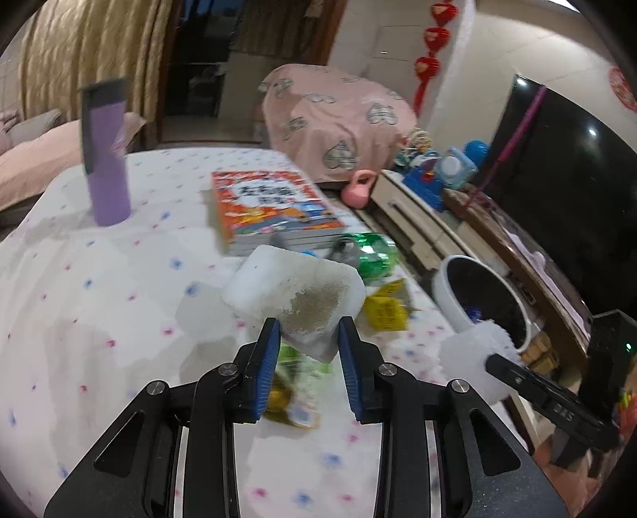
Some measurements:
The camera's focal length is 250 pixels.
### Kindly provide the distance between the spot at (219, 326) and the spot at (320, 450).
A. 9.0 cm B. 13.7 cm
B

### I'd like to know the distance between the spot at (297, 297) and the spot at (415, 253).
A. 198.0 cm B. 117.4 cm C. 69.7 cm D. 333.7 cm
B

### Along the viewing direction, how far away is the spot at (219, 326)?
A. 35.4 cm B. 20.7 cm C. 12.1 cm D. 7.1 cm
B

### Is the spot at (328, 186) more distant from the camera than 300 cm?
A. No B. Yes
A

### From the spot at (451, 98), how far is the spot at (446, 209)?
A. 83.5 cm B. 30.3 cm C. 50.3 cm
A

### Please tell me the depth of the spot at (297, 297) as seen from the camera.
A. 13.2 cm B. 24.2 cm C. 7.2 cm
A

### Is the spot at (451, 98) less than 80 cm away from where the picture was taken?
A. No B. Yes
A

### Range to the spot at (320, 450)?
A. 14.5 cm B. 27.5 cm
A

